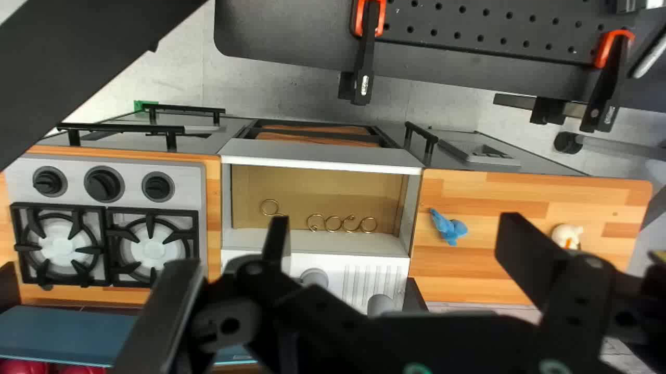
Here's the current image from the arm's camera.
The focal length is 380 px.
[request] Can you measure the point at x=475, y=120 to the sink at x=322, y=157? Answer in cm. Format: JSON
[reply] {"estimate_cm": 75.3}
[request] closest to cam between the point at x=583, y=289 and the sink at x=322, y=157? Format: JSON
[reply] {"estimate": "point at x=583, y=289"}
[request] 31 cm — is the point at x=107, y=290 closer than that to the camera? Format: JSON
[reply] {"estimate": false}
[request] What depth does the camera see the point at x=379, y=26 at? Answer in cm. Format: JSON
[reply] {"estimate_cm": 39.6}
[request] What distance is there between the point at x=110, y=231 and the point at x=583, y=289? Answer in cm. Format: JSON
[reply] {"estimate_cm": 64.1}
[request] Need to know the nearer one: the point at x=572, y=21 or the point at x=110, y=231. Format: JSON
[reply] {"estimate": "point at x=572, y=21"}
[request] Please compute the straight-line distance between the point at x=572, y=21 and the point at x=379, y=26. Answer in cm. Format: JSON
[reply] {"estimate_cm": 21.2}
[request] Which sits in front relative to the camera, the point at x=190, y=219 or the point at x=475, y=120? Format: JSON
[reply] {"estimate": "point at x=190, y=219"}
